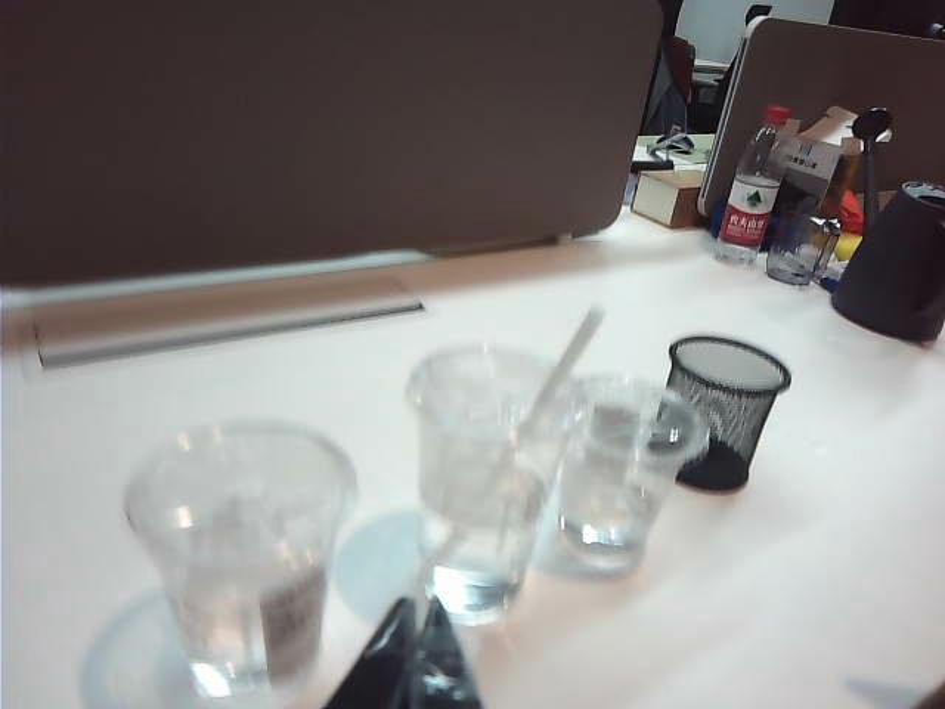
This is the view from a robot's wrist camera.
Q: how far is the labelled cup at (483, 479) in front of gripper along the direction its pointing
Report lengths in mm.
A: 198 mm.
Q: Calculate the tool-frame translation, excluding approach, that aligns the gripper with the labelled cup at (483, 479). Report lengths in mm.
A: Right: 7 mm, down: 136 mm.
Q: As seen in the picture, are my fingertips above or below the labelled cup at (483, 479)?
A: Below.
